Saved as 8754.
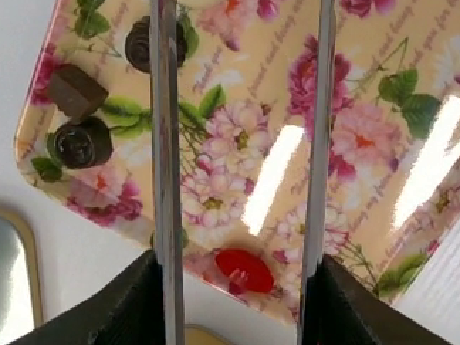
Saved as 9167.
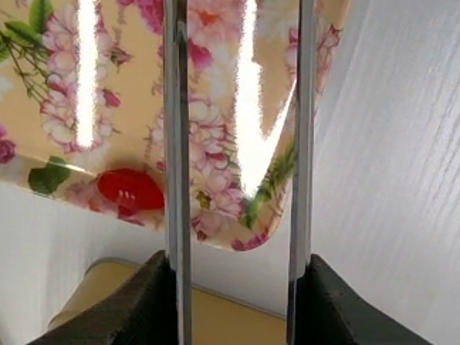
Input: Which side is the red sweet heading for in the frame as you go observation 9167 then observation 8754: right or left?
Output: right
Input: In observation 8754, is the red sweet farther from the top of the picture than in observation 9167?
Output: yes
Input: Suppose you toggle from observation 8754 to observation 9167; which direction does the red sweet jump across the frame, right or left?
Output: left
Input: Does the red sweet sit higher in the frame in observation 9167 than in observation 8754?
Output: yes
